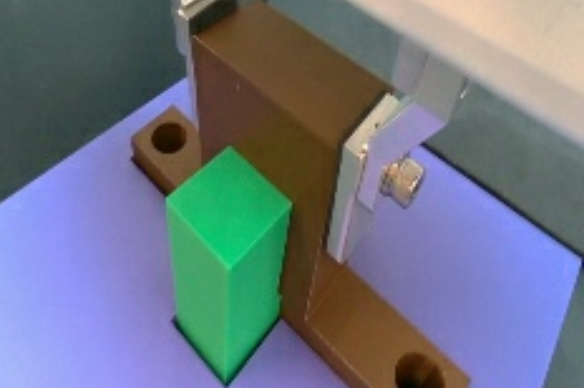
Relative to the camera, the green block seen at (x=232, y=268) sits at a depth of 12 cm.
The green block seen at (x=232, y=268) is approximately 4 cm in width.
